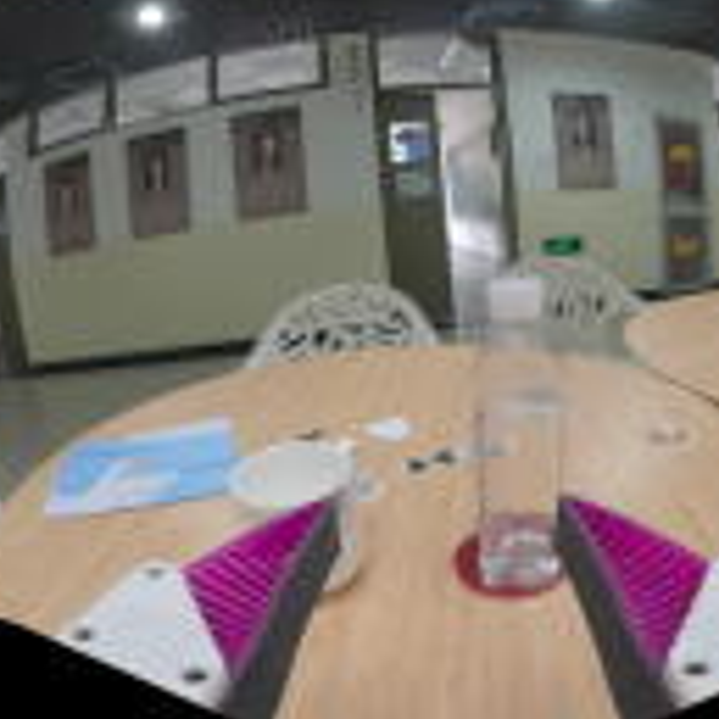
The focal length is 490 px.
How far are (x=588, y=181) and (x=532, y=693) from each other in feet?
14.986

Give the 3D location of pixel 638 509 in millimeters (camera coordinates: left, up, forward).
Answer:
(-269, -157, 413)

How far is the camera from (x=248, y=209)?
402.0cm

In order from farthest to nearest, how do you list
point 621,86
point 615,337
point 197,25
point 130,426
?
point 621,86
point 197,25
point 615,337
point 130,426

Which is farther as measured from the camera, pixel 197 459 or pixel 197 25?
pixel 197 25

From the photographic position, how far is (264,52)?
11.920ft

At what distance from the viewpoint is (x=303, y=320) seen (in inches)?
67.07

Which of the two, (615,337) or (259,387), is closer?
(259,387)

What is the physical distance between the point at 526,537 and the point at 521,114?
4.348 m

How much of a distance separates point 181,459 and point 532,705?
0.575 m

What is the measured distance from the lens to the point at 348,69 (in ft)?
12.132

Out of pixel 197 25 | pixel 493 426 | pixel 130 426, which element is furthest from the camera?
pixel 197 25

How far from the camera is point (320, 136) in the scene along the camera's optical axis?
3870 mm

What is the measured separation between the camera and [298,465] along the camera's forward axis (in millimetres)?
425

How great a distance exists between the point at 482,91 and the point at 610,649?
470.2 cm

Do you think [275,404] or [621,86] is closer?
[275,404]

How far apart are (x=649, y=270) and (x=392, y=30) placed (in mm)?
3365

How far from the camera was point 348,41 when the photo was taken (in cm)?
361.6

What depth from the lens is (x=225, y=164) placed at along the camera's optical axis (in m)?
3.894

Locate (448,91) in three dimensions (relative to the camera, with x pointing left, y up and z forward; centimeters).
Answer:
(-73.7, 243.1, 391.9)

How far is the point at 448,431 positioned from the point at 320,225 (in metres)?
3.669

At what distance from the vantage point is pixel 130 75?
3440 mm

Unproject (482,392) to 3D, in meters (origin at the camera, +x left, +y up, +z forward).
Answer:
(-0.074, -0.021, 0.293)
